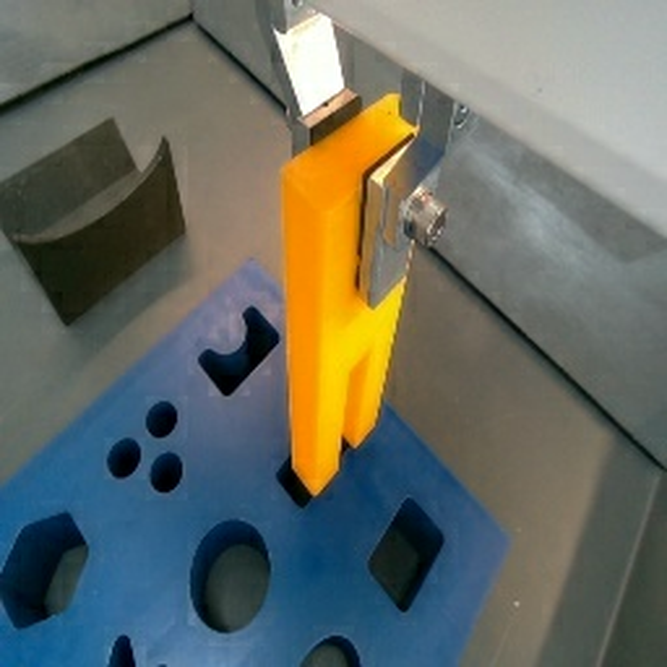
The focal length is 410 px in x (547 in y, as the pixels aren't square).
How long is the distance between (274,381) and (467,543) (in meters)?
0.140

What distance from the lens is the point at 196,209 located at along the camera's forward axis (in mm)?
396

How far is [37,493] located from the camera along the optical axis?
0.228 metres

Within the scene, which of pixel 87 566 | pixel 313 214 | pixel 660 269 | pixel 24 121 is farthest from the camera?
pixel 24 121

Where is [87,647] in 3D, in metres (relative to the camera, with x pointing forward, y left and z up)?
(0.201, 0.118, -0.116)

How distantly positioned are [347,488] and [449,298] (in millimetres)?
193

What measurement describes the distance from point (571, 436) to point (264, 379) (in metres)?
0.252

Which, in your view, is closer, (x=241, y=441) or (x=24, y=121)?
(x=241, y=441)

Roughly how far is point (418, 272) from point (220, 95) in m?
0.282

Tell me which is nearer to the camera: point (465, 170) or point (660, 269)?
point (660, 269)

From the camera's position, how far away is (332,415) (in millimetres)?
178

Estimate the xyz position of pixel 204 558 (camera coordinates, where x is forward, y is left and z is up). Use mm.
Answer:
(242, 72, -100)

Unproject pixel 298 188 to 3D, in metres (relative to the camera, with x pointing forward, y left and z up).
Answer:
(0.113, 0.008, 0.031)

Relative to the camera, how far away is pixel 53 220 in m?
0.364

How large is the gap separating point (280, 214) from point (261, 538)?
246mm

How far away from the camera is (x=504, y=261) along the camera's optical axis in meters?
0.368

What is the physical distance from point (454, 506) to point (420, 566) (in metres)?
0.047

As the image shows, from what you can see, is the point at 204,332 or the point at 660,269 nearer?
the point at 204,332

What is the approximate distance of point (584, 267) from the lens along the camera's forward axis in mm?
342

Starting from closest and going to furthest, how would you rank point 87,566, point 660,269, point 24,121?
point 87,566
point 660,269
point 24,121

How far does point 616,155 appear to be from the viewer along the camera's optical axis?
6.1cm

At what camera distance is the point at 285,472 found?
26.3cm

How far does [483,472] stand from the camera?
1.020 ft
